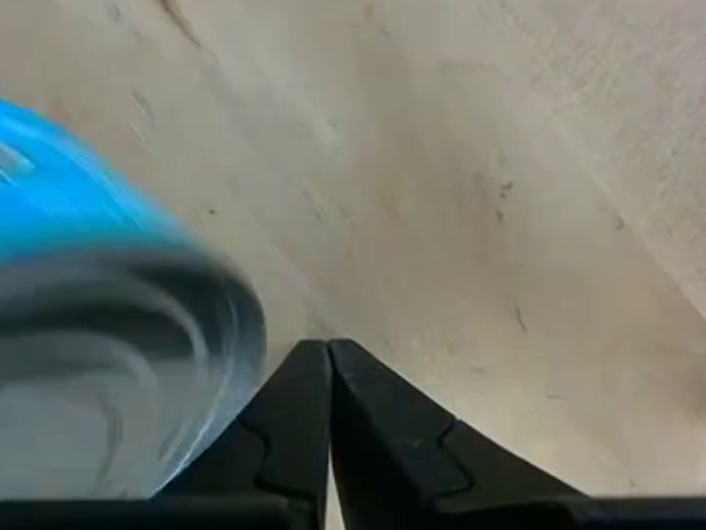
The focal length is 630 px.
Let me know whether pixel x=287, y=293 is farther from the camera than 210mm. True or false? False.
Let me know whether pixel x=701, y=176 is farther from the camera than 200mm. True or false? False.
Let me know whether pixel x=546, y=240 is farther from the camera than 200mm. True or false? False.
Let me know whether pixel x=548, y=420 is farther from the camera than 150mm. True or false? False.
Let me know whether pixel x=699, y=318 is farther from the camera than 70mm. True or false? True.
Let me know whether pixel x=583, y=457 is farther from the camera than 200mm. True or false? False.
